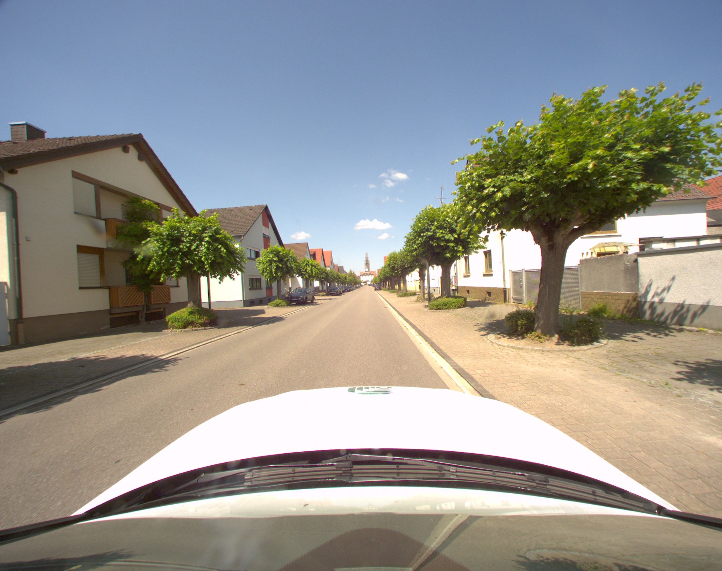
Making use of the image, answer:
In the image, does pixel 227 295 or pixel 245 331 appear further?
pixel 227 295

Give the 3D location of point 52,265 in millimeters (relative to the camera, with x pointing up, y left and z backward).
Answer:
(632, 10836, -9328)

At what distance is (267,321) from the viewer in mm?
13625

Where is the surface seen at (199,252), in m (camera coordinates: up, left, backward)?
(1.25, 6.69, -10.84)

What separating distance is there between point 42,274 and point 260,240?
1909cm

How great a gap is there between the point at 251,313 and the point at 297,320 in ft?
19.4

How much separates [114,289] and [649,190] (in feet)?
56.4

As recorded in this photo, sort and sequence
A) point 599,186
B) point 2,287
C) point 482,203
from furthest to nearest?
point 2,287 → point 482,203 → point 599,186

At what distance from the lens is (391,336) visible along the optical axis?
26.1 ft

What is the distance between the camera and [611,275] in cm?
801

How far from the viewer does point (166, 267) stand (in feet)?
41.7

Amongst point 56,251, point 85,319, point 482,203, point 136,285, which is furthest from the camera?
point 136,285

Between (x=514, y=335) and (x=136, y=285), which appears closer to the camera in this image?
(x=514, y=335)

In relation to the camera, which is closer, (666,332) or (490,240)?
(666,332)

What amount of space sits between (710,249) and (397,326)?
7722mm

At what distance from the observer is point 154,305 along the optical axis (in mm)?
13245

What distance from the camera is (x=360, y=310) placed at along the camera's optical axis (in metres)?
16.1

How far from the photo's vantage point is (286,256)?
23.0m

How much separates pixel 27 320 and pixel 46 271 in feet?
5.41

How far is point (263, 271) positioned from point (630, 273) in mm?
22577

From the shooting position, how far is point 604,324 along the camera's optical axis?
23.1ft

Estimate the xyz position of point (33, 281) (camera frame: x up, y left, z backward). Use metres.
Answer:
(0.09, 10.82, -8.79)

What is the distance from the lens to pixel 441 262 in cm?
1375
